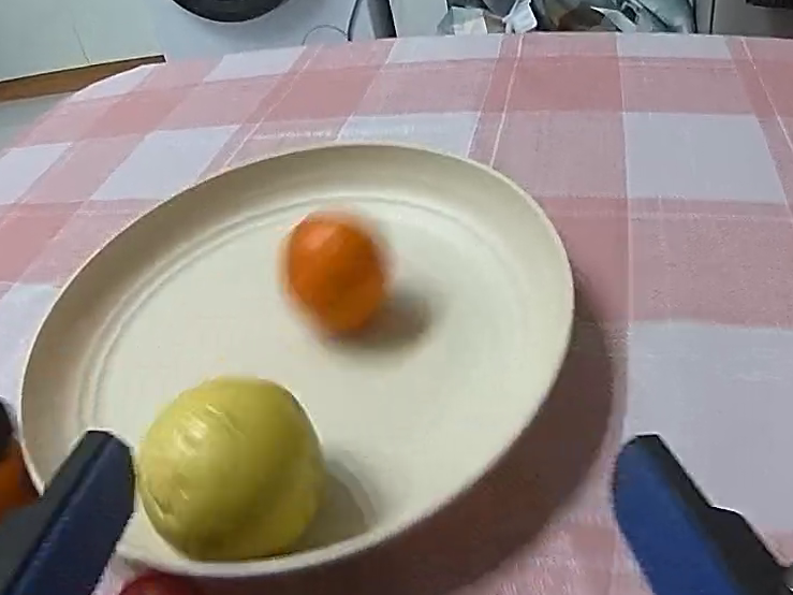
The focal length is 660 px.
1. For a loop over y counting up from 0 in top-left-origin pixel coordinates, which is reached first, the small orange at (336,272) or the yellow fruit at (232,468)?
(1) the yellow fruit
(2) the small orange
(2) the small orange
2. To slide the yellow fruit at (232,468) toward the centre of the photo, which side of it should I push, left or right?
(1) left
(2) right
(1) left
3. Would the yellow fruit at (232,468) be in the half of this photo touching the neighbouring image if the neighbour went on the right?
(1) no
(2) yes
(1) no
